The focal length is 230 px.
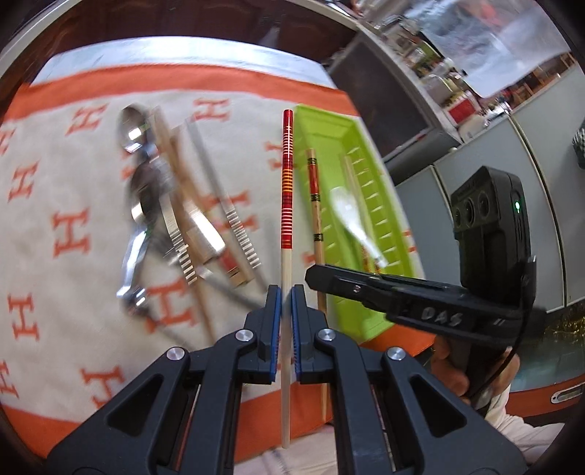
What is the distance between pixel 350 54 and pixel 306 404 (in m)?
1.135

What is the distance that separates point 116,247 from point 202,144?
146 millimetres

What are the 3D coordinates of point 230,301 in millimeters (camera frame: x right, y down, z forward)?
(-51, 65, 193)

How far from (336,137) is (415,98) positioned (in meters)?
0.494

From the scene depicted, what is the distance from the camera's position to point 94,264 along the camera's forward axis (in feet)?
0.468

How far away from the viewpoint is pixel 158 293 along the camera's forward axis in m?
0.165

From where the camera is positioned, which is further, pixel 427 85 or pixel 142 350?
pixel 427 85

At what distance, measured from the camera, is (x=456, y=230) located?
11.9cm

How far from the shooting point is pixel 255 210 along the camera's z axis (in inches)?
9.27

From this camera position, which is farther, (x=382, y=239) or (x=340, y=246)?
(x=382, y=239)

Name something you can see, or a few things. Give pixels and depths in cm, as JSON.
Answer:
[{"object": "red-striped chopstick", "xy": [287, 175], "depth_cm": 13.0}, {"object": "green tray", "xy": [329, 120], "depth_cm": 30.7}]

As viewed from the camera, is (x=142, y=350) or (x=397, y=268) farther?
(x=397, y=268)

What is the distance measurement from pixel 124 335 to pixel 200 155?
0.648 ft

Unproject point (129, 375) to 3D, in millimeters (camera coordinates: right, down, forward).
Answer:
(-134, 124, 126)

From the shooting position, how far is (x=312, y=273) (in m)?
0.142

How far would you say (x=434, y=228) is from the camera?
60.0 centimetres

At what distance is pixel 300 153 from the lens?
0.896 feet

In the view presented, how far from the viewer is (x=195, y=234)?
196 mm
